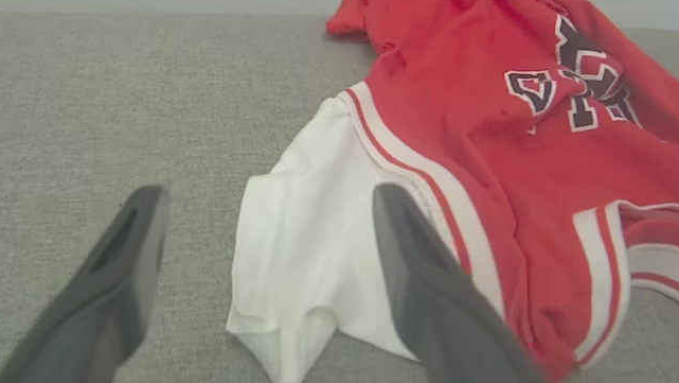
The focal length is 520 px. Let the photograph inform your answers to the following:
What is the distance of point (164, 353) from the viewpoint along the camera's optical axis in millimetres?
173

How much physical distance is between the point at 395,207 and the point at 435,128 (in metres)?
0.171

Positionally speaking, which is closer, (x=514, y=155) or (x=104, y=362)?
(x=104, y=362)

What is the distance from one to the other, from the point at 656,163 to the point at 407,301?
24.8 centimetres

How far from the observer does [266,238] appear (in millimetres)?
195

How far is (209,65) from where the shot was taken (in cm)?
31.4

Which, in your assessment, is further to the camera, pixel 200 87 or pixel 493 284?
pixel 200 87

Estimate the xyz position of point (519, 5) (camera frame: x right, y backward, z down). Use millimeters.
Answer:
(116, -342, -120)

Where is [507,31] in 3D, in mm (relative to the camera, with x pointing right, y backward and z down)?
(108, -341, -103)

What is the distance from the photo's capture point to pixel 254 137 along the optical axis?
26.1cm

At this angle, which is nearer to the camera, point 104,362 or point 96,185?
point 104,362

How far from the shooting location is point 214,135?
10.14 inches

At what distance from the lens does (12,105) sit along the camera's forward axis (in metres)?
0.251

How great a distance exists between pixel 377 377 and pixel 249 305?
5.1cm

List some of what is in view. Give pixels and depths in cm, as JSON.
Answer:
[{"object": "garment", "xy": [567, 151], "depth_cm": 28.0}]

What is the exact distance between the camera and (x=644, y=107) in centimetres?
31.7

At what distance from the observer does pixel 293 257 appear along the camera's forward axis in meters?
0.195

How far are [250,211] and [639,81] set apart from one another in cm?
25.5
